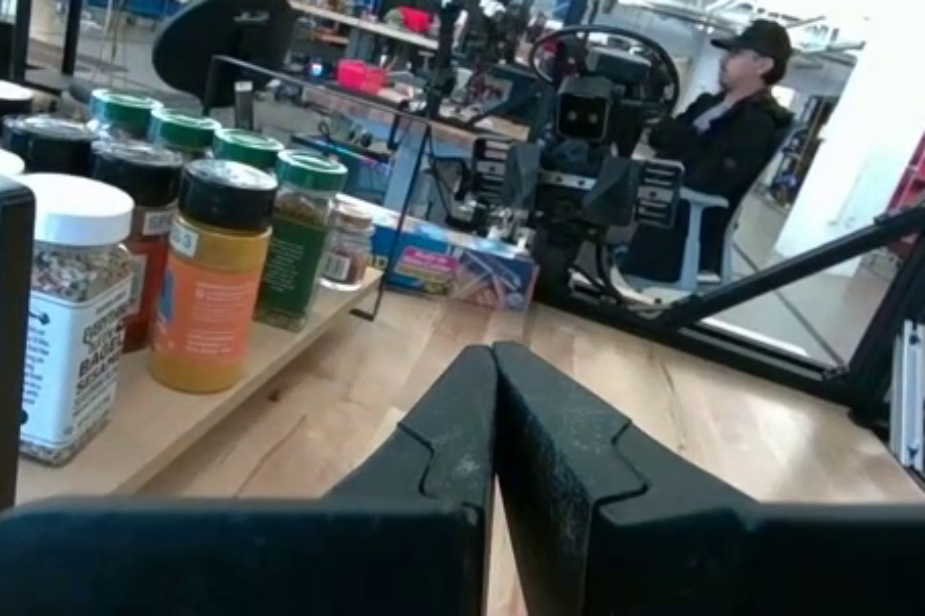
Compared to 20 millimetres, is the black lid seen at column 228, row 189 wider? yes
what is distance of the green-lidded jar seen at column 310, row 172 to the camera
I need it in millimeters. about 398 millimetres
What depth does the camera see the black lid seen at column 228, row 189 at in millimeters? about 293 millimetres
